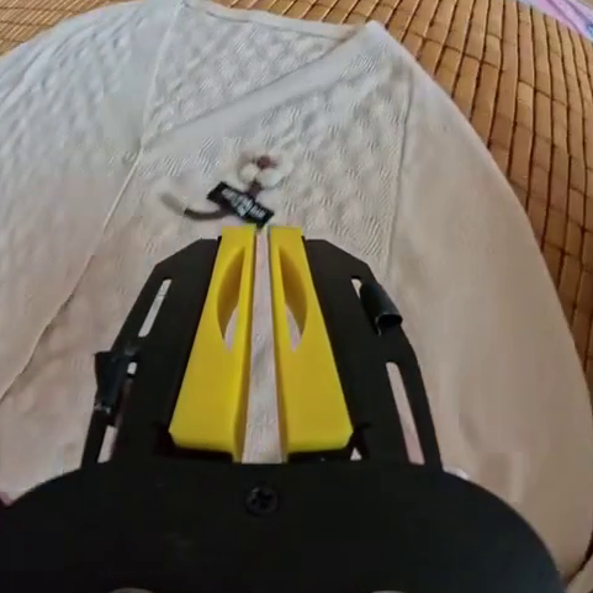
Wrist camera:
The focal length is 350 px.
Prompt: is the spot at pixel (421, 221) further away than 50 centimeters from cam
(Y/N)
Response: N.

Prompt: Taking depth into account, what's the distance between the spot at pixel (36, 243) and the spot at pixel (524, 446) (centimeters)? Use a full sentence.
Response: Measured point to point, the spot at pixel (36, 243) and the spot at pixel (524, 446) are 45.0 centimeters apart.

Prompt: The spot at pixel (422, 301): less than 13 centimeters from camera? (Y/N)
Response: N.

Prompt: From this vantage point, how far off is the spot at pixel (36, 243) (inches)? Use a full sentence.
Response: The distance between the lens and the spot at pixel (36, 243) is 10.2 inches.

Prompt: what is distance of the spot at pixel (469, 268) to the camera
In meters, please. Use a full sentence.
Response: In camera coordinates, the spot at pixel (469, 268) has a depth of 0.269 meters.

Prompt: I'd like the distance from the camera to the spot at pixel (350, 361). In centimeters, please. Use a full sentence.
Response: In this image, the depth of the spot at pixel (350, 361) is roughly 7.7 centimeters.

